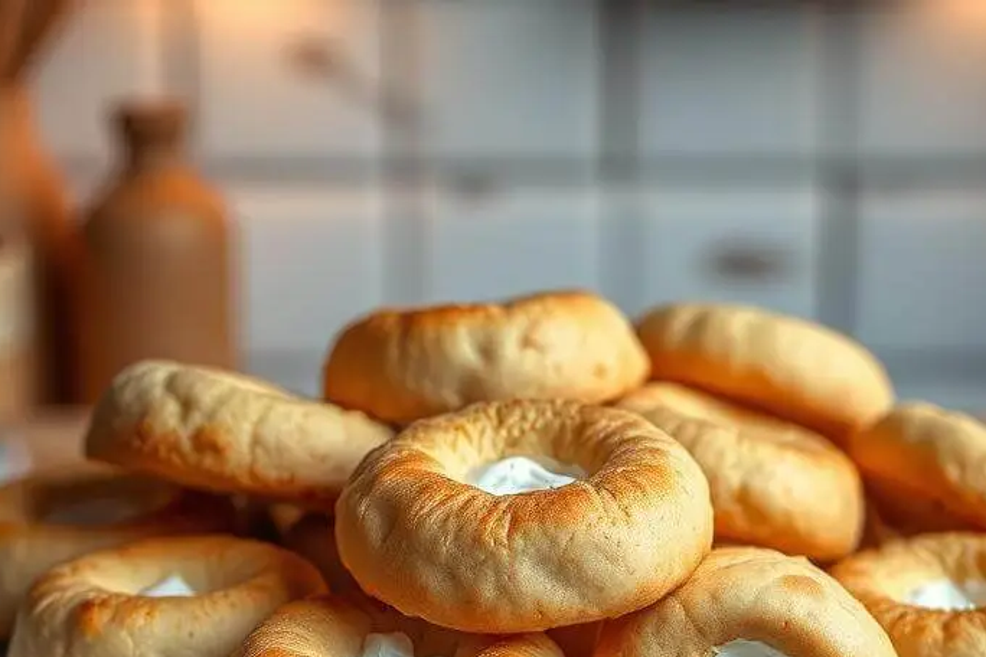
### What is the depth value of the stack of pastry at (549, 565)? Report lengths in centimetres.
It's 58.4 centimetres away.

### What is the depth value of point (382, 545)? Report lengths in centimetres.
It's 59.9 centimetres away.

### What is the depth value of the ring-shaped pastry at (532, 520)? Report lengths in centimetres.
It's 58.5 centimetres away.

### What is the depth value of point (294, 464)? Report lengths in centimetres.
It's 66.2 centimetres away.

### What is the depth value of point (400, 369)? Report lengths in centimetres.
It's 67.5 centimetres away.

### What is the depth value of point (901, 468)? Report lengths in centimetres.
It's 69.0 centimetres away.

